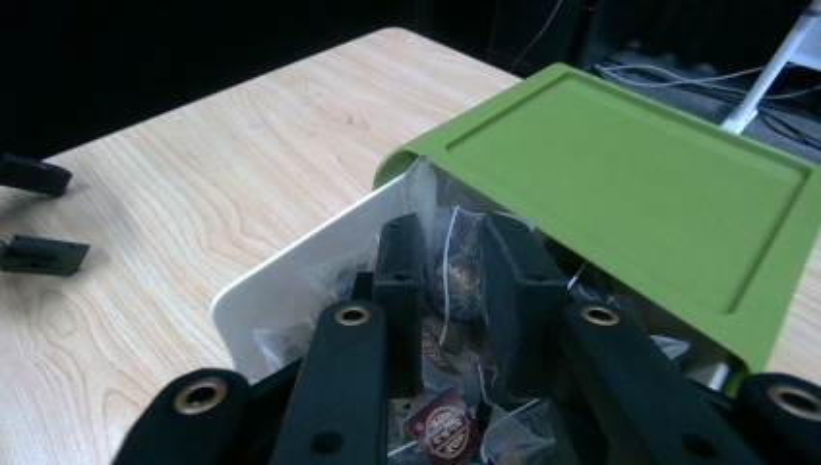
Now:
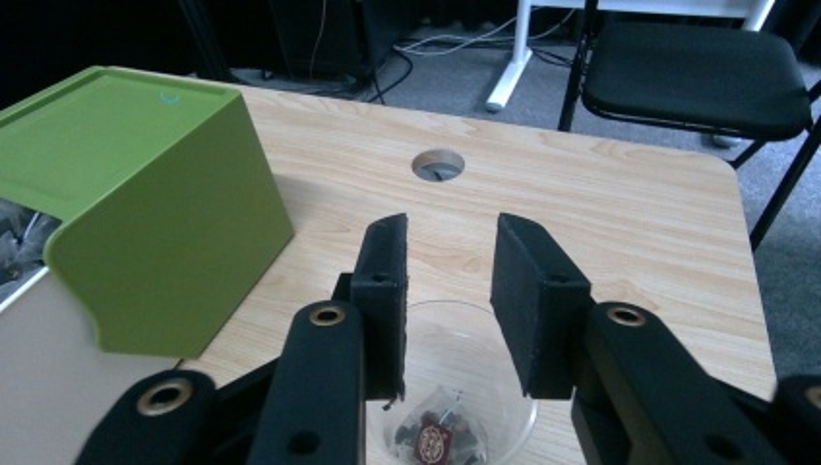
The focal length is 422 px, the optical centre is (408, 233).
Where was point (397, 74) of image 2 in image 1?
hidden
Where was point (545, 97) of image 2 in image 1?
hidden
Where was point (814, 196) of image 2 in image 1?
out of view
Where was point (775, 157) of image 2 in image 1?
out of view
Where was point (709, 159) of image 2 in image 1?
out of view
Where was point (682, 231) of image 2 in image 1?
out of view
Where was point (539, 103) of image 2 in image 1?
hidden
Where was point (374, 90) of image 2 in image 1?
hidden
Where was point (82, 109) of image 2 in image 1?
[576, 127]
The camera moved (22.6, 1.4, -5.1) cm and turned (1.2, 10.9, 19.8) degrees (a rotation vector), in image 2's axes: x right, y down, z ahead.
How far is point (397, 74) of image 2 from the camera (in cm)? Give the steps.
Match in image 1: hidden, so can't triangulate
Depth: about 180.7 cm
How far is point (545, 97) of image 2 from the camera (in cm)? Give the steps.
Match in image 1: hidden, so can't triangulate
Depth: about 159.1 cm
